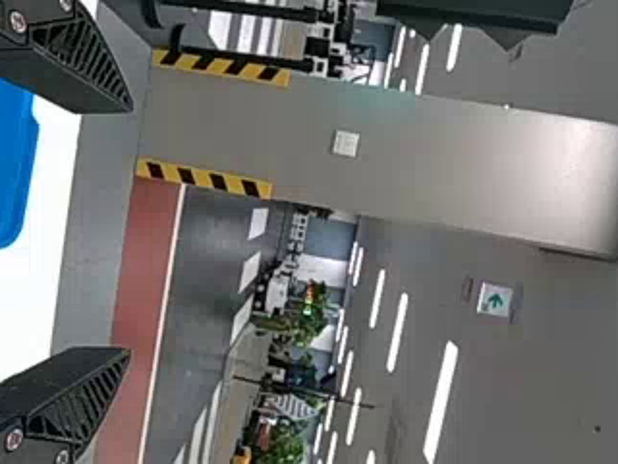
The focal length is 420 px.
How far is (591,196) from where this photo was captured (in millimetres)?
2224

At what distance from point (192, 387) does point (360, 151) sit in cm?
321.5

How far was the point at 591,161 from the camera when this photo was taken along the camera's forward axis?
2213 mm

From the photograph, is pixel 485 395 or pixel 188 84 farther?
pixel 485 395

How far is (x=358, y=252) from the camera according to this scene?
7199 mm

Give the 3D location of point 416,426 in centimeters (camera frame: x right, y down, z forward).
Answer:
(121.4, 221.7, 483.5)

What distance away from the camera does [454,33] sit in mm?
5718

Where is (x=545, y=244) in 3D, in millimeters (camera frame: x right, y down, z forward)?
(1245, 66, 2272)

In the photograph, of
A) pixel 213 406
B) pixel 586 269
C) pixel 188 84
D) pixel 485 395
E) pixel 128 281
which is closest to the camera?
pixel 188 84

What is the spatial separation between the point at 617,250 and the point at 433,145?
109.0 centimetres

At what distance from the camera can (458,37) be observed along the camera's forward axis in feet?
18.73

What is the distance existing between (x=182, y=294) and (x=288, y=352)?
4654 mm

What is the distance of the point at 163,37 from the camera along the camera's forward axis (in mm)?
2387

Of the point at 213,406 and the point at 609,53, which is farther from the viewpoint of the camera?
the point at 213,406

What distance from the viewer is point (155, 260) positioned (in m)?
2.96

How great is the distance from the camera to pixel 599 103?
2639 mm

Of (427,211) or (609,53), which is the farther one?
(609,53)

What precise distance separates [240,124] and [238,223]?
2702 millimetres

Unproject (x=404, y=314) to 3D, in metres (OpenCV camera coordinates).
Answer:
(1.352, 1.171, 6.056)

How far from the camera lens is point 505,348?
3244 mm

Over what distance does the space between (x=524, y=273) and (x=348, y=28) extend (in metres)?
5.52

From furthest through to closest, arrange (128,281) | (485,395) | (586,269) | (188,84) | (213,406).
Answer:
(213,406), (485,395), (128,281), (586,269), (188,84)

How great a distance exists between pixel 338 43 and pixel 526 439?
637.4 centimetres
